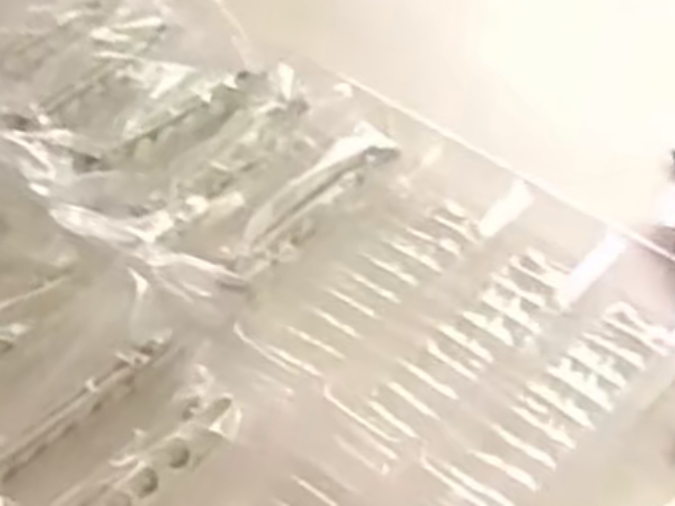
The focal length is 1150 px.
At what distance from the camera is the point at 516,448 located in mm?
492

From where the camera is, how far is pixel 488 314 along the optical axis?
54.3 cm

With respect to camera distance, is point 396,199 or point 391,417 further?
point 396,199

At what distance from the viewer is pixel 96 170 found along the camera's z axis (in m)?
0.58

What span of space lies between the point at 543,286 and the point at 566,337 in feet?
0.10

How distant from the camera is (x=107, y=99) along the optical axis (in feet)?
2.09

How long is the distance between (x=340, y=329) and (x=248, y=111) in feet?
0.46

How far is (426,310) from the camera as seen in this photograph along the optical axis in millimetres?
543

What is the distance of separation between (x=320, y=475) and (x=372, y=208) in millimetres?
159

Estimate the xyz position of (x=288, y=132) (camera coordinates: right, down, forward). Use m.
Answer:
(-0.026, -0.062, 0.608)

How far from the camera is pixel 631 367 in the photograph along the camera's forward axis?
520 millimetres

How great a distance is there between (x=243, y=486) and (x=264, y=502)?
11 mm

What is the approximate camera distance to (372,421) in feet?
1.62

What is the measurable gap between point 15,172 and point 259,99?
13.2 cm

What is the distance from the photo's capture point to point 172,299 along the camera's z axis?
50.5cm

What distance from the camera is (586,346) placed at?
0.53 m

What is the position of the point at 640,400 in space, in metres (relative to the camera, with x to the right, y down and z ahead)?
(0.132, 0.065, 0.508)

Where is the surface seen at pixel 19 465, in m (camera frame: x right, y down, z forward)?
(-0.133, 0.089, 0.470)

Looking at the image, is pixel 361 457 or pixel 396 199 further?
pixel 396 199

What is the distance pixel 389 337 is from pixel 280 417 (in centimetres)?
7.0
